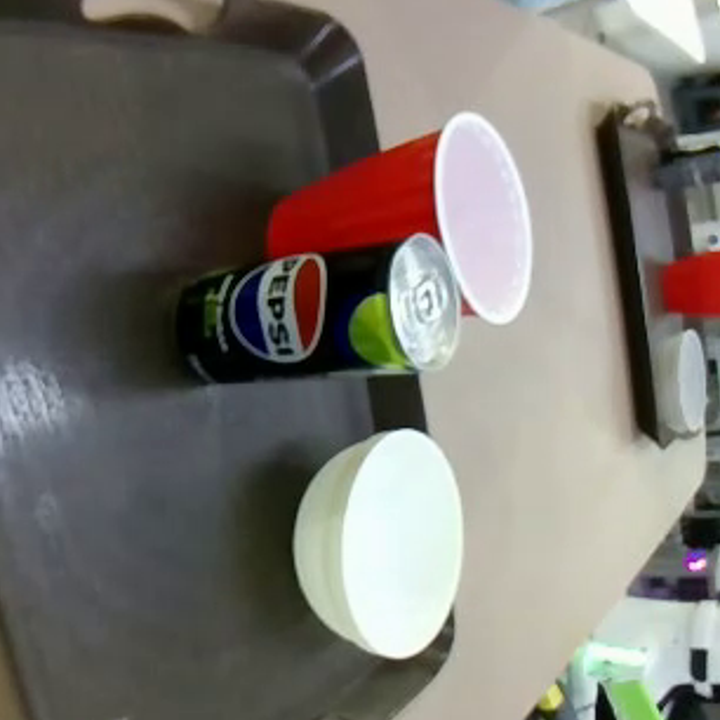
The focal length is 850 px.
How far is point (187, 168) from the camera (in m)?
0.380
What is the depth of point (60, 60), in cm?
32.4
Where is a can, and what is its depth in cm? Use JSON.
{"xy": [318, 311], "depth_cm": 31.2}
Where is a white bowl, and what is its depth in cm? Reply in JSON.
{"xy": [377, 542], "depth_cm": 39.5}
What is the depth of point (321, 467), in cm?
44.6
